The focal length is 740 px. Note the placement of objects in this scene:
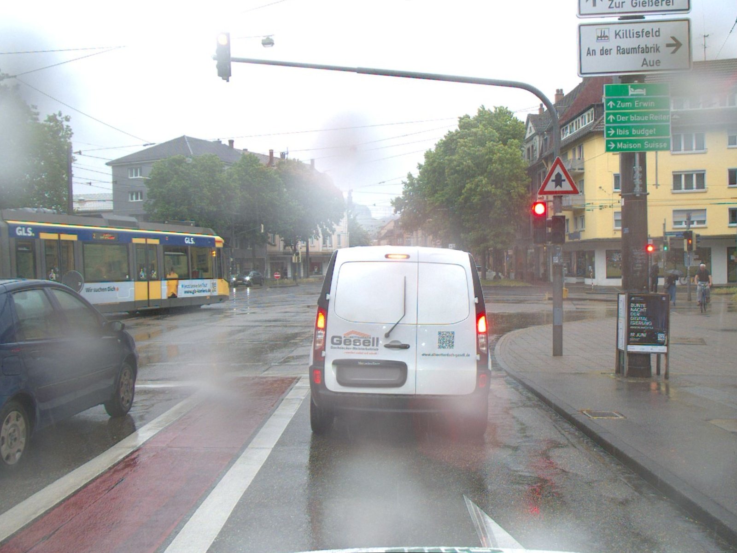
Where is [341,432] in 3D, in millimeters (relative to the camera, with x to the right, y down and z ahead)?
(-245, 1346, 6770)

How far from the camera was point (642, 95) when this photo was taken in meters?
11.3

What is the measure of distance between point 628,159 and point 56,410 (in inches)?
350

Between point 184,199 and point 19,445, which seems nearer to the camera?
point 19,445

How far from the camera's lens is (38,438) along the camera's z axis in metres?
5.85

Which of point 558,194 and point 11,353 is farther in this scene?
point 558,194

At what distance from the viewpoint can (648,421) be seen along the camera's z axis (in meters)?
7.46

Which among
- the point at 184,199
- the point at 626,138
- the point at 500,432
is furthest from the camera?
the point at 184,199

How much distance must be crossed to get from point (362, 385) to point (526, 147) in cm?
641

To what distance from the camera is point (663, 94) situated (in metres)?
11.1

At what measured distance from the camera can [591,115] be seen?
37.9 feet

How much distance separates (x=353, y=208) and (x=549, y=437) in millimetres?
2681

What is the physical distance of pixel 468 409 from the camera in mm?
6757

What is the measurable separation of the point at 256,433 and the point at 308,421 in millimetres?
543

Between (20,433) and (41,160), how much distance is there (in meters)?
76.4

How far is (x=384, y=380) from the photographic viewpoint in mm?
6822

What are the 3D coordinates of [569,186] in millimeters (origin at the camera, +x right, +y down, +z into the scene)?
(3987, -1708, 14610)

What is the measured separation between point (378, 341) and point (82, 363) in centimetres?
270

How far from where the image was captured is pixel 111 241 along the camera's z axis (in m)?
25.5

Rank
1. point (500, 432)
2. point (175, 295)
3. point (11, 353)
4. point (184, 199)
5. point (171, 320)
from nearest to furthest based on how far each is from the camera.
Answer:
point (11, 353)
point (500, 432)
point (171, 320)
point (175, 295)
point (184, 199)

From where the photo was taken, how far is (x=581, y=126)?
11.6 meters

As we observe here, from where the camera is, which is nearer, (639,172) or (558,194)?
(639,172)

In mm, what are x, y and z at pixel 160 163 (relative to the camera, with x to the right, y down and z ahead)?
(-22105, -11392, 80094)
